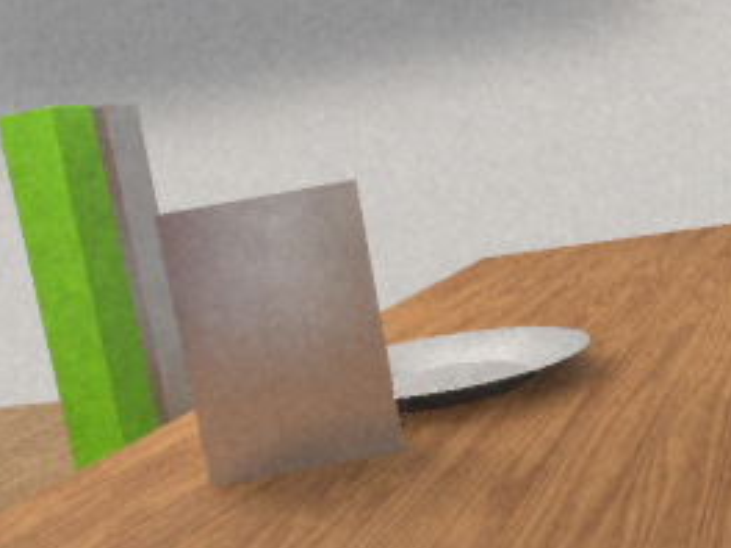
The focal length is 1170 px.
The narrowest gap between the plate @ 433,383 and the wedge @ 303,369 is 1.2 inches.
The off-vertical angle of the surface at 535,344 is 70°.
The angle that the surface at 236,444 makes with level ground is 90°.
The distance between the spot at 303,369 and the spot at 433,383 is 7.3 inches.
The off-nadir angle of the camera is 85°.
